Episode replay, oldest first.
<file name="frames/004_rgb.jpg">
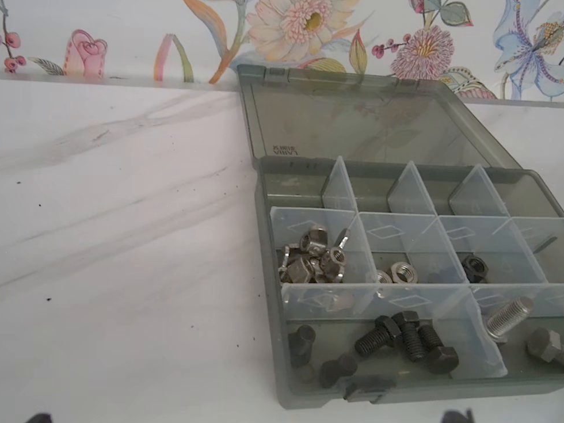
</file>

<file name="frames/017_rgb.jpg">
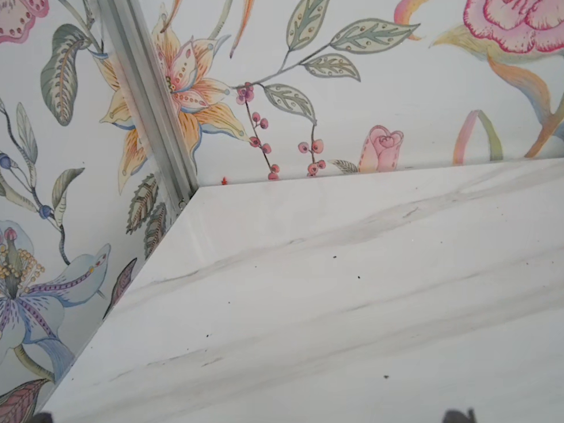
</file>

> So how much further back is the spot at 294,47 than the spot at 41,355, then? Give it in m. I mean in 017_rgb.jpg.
0.109 m
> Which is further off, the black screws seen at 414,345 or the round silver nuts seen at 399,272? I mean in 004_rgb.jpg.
the round silver nuts
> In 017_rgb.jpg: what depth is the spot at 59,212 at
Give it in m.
0.373 m
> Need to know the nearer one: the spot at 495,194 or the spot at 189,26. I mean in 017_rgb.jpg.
the spot at 495,194
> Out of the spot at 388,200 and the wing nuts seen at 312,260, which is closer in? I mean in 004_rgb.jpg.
the wing nuts seen at 312,260
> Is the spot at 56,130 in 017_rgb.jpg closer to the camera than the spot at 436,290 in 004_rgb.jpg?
no
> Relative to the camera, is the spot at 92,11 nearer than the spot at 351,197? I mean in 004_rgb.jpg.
no
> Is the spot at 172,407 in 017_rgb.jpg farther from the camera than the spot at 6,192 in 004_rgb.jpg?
no
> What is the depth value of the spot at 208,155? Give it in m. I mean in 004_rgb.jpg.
0.411 m
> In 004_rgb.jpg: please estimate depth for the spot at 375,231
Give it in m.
0.351 m
